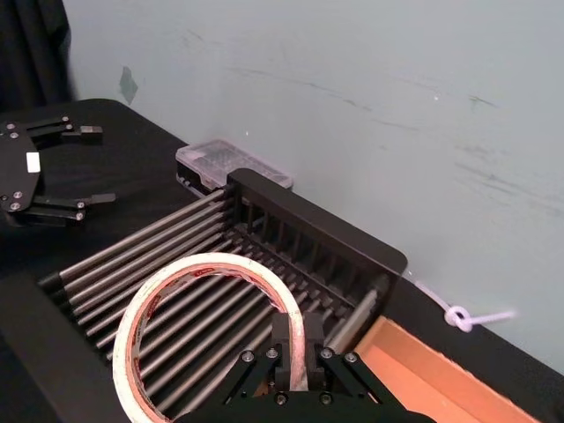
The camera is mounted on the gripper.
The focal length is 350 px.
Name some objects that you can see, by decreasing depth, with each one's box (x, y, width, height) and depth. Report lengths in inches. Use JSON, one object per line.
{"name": "clear plastic case", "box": [176, 140, 117, 50], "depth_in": 19.4}
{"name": "white knotted cord", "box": [413, 280, 103, 52], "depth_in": 14.7}
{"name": "orange box", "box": [355, 316, 183, 107], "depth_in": 12.5}
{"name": "black dish rack", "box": [0, 169, 407, 254], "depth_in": 8.8}

